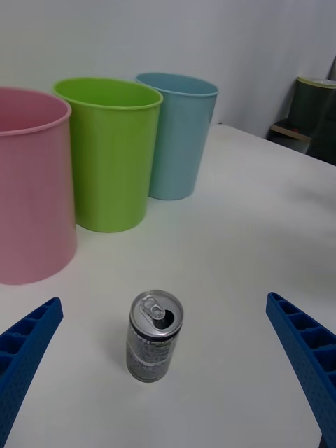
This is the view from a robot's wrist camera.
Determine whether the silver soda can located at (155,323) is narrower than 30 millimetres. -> No
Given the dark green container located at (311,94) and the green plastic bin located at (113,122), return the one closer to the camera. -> green plastic bin
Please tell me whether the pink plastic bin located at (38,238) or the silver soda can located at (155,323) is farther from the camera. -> pink plastic bin
